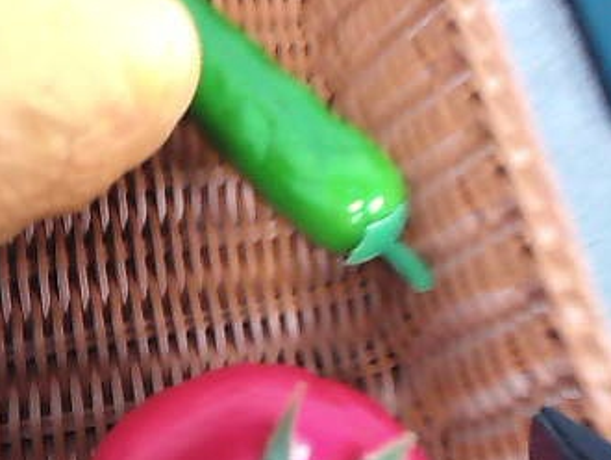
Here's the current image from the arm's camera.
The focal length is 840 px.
Question: What's the z-distance of pixel x=343, y=408 from the camera? Use inches. No need to be exact.
Answer: 7 in

Question: What's the depth of the yellow fruit seen at x=10, y=95 in this frame? Use inches. No need to be exact.
Answer: 7 in

Question: Which sits further from the lens, pixel x=352, y=112 or pixel x=319, y=141?
Answer: Pixel x=352, y=112

Question: Which is the more faraway one, pixel x=395, y=293 or pixel x=26, y=191?
Answer: Pixel x=395, y=293

Question: Work out how far pixel x=352, y=112 is from the yellow fruit seen at x=10, y=95. Use inches. No need to be exact.
Answer: 4 in

Question: How far is pixel x=469, y=242 from me, looking through this camera? Use inches. No need to be exact.
Answer: 9 in

